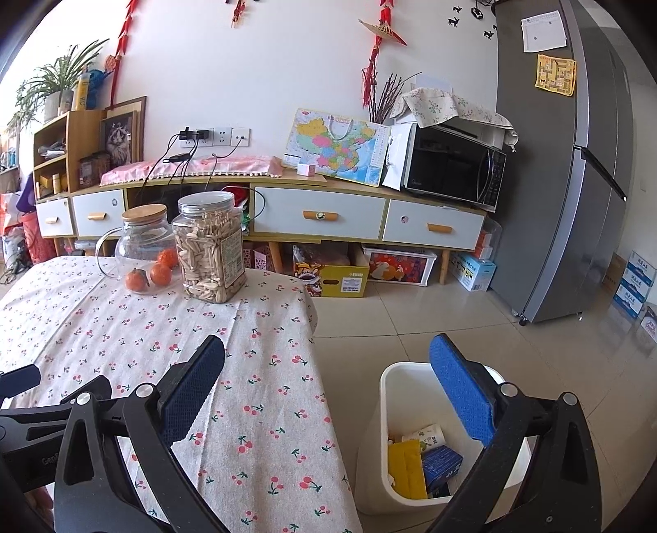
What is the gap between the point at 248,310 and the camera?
0.347 metres

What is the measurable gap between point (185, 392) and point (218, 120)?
3.911 ft

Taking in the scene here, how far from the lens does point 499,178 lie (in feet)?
2.737

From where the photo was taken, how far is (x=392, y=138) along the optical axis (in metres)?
0.916

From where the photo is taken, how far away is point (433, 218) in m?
0.948

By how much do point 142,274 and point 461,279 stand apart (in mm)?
1313

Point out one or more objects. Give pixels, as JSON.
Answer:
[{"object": "bin", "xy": [388, 394]}]

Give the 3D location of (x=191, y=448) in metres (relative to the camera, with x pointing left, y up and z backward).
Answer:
(0.123, -0.163, -0.159)

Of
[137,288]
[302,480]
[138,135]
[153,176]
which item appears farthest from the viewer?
[138,135]

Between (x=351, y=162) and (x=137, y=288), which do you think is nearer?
(x=137, y=288)

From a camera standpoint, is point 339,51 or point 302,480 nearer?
point 302,480

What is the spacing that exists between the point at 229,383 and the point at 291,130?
1.030 m

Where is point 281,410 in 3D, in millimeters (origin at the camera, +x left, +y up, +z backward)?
(48, -145, -224)

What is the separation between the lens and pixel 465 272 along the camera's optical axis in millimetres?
1167

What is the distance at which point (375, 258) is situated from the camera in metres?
1.061

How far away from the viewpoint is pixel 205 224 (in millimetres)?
311

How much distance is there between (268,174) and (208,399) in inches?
30.40

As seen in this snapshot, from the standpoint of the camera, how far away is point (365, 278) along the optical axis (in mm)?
949
